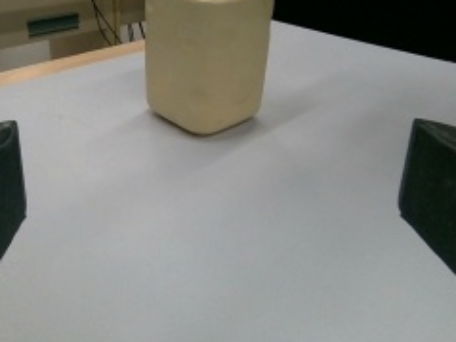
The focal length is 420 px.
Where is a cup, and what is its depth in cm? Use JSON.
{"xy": [207, 56], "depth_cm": 29.9}
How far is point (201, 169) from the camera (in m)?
0.295
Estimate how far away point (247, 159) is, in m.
0.308
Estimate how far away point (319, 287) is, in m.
0.202
